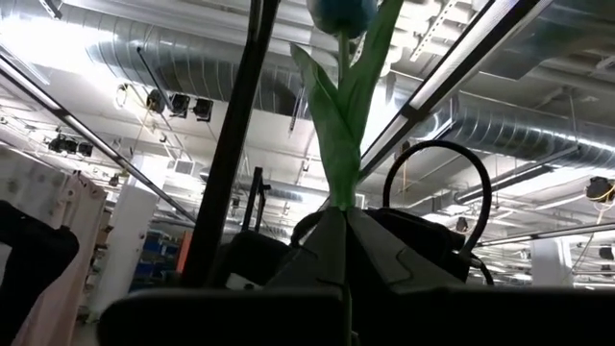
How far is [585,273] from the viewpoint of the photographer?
4462 millimetres

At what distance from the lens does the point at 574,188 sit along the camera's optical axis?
401.8 centimetres

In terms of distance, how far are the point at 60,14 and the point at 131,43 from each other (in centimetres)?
44.5

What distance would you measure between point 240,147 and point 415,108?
168.6cm

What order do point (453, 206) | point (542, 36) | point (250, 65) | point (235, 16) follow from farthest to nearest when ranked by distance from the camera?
point (453, 206) → point (235, 16) → point (542, 36) → point (250, 65)

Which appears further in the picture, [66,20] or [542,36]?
[66,20]

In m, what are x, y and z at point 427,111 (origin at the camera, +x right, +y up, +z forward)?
(0.751, 0.363, 1.935)

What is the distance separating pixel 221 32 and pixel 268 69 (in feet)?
1.526

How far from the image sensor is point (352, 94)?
114mm

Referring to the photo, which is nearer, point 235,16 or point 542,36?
point 542,36

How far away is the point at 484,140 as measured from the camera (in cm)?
276.5

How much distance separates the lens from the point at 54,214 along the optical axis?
2.400 meters

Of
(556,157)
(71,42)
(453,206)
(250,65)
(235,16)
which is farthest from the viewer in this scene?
(453,206)

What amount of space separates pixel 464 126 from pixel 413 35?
103.4cm

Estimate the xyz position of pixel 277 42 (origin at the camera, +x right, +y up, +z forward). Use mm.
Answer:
(-190, 849, 2077)

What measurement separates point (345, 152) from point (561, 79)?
9.697 feet

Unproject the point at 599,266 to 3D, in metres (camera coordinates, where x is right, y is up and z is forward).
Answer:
(4.211, -1.383, 4.466)

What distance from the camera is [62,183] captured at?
96.64 inches

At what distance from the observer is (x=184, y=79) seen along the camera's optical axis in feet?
8.326

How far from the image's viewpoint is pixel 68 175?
8.155ft

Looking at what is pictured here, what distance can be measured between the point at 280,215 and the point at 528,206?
3698mm

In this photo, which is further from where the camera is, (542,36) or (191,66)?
(191,66)

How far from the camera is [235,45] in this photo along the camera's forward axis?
218.7 cm
